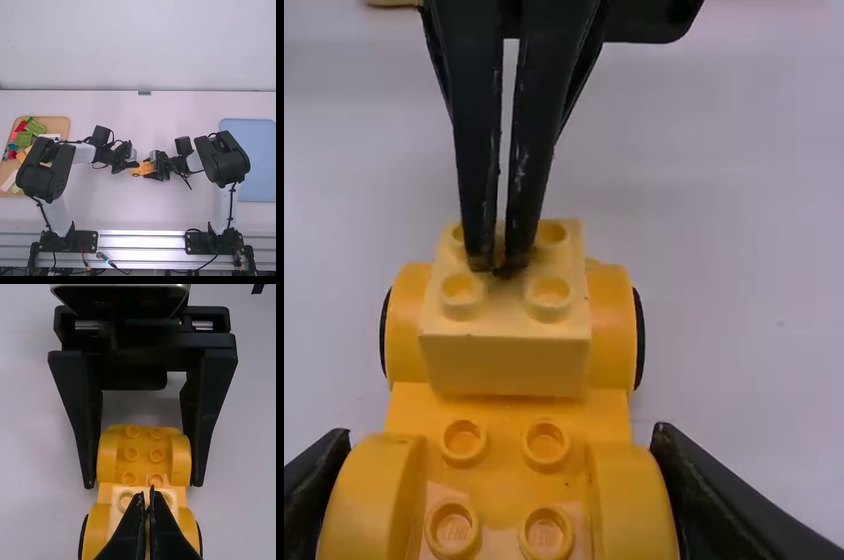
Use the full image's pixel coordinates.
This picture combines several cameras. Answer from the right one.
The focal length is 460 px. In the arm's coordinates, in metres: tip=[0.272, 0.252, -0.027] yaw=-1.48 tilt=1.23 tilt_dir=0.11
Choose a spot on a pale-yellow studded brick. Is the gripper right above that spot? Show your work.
Pale-yellow studded brick: at (506, 364)
Where the gripper would land: (502, 452)
Offset right in the picture ≈ 0.002 m
Offset up in the picture ≈ 0.009 m
Picture right, in the arm's axes = (cos(yaw), sin(yaw)) = (cos(-1.48), sin(-1.48)) = (0.091, -0.996)
Picture up, in the arm's axes = (-sin(yaw), cos(yaw)) = (0.996, 0.091)
Move = offset right × picture right + offset up × picture up = 0.002 × (0.091, -0.996) + 0.009 × (0.996, 0.091) = (0.009, -0.001) m
Target = tip + move = (0.272, 0.252) + (0.009, -0.001) = (0.281, 0.251) m
Distance to move = √(0.009² + (-0.001)²) = 0.009 m
Lined up (within 0.02 m)? 0.009 < 0.02, so yes
